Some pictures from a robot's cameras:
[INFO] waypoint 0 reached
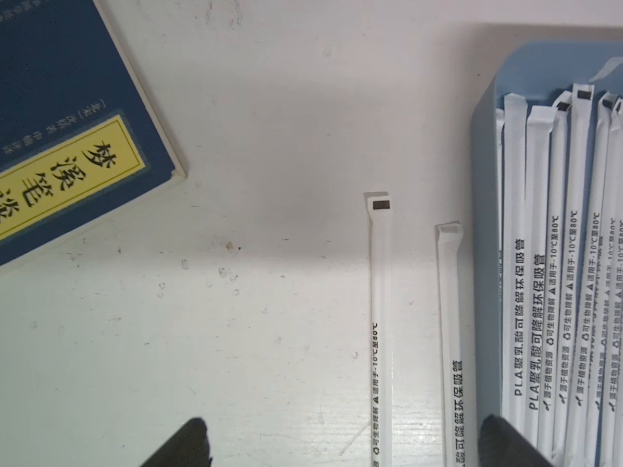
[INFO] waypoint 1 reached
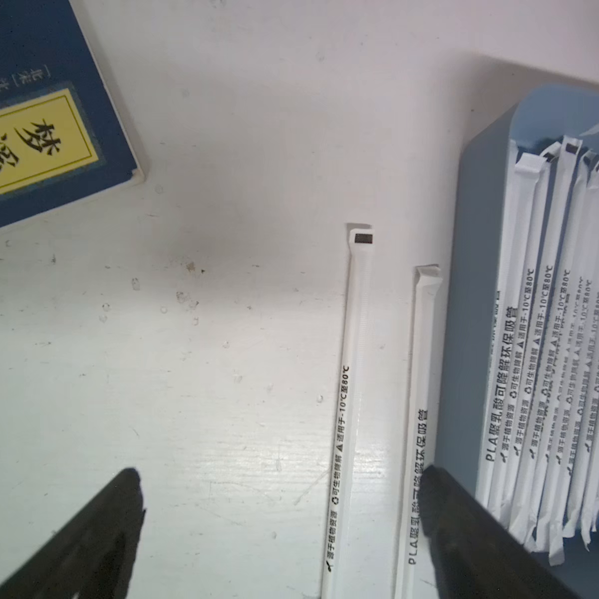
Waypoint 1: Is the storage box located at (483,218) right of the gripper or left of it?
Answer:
My answer: right.
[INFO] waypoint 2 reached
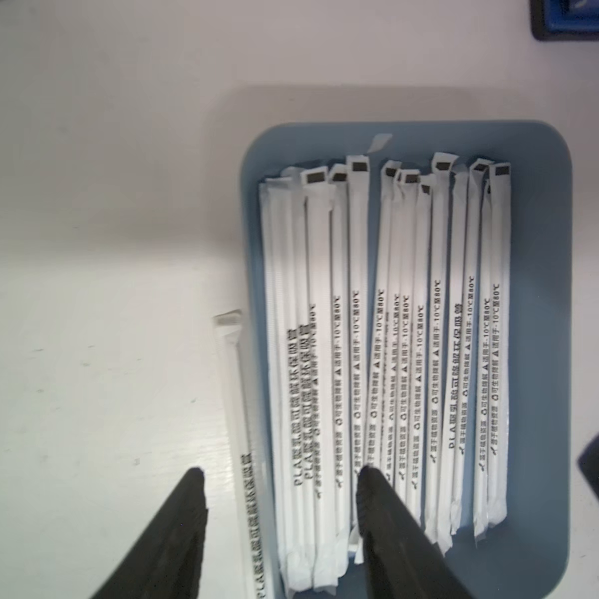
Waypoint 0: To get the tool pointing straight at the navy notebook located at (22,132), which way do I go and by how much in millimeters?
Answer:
Translate 177 millimetres left and 64 millimetres up.
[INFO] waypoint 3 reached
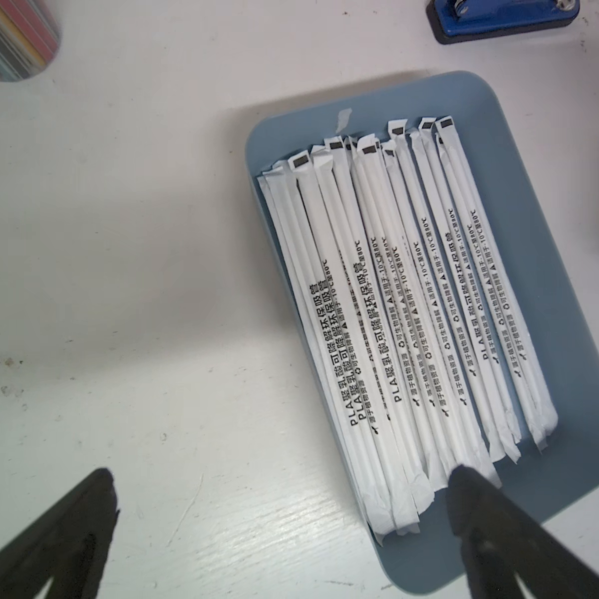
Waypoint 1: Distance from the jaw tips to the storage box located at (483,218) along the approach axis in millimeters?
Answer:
The storage box located at (483,218): 112 millimetres.
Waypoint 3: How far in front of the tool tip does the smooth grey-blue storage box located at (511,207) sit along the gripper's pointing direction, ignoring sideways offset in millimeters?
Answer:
Roughly 181 millimetres ahead of the tips.
